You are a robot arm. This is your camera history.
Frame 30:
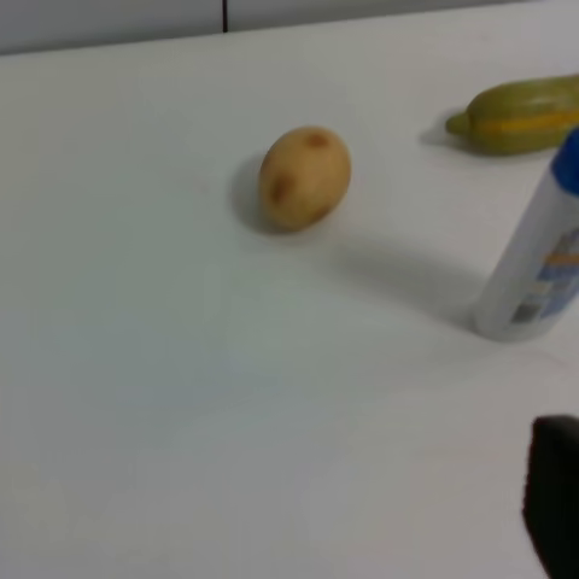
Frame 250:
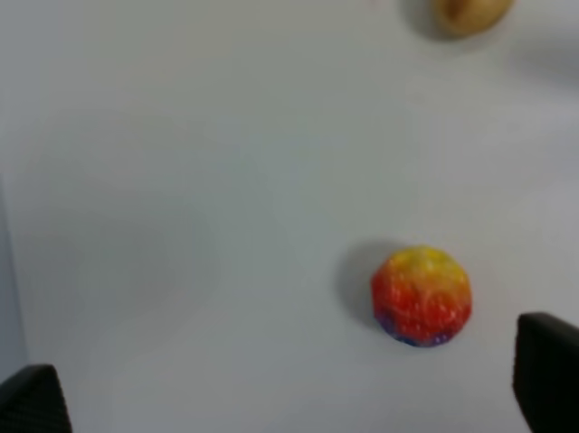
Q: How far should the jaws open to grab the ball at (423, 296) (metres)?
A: about 0.07 meters
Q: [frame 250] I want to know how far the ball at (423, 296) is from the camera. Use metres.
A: about 0.36 meters
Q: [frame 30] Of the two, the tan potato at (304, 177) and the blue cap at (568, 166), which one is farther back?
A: the tan potato
